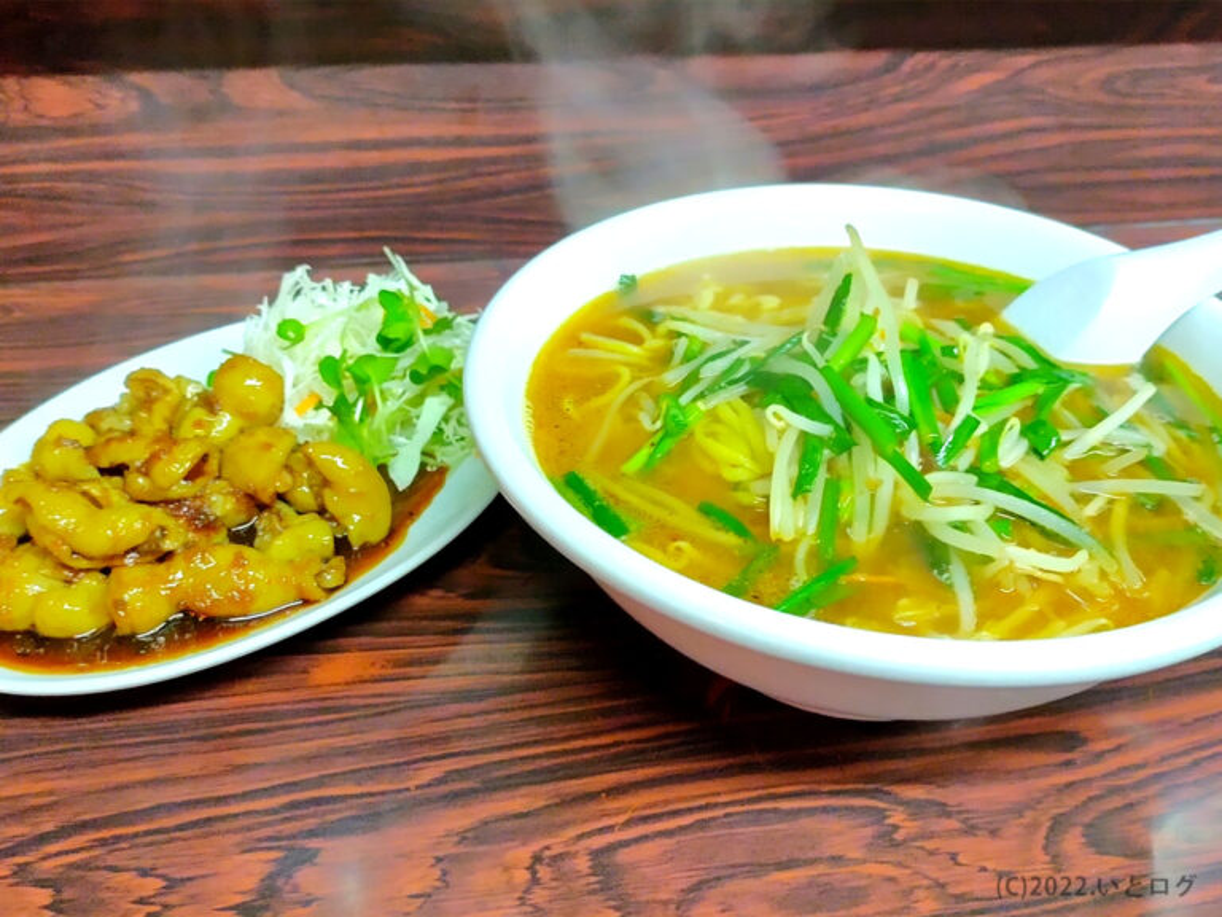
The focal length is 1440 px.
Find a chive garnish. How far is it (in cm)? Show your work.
Location: (818, 589)
Edge pixels: (785, 612), (856, 562)
Size in pixels = sqrt((856 - 785)**2 + (612 - 562)**2) = 87 px
Actual size ~ 1.9 cm
Depth = focal length * actual size / size in pixels = 1440 * 1.9 / 87 = 31.4 cm
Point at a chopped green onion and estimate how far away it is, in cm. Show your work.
Location: (875, 430)
Edge pixels: (823, 366), (928, 499)
Size in pixels = sqrt((928 - 823)**2 + (499 - 366)**2) = 169 px
Actual size ~ 3.9 cm
Depth = focal length * actual size / size in pixels = 1440 * 3.9 / 169 = 33.2 cm
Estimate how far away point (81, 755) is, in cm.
34.5
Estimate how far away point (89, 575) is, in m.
0.38
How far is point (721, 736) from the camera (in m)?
0.35
